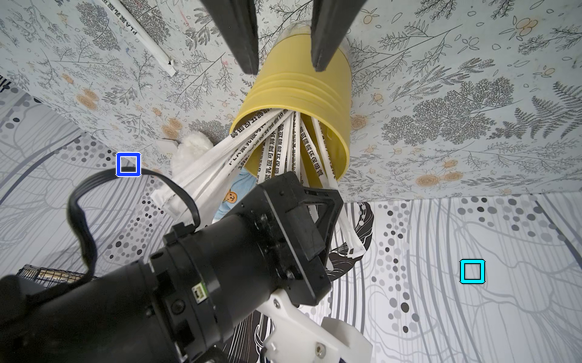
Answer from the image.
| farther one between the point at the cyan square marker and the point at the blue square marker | The point at the blue square marker |
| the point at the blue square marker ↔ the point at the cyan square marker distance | 37.3 in |
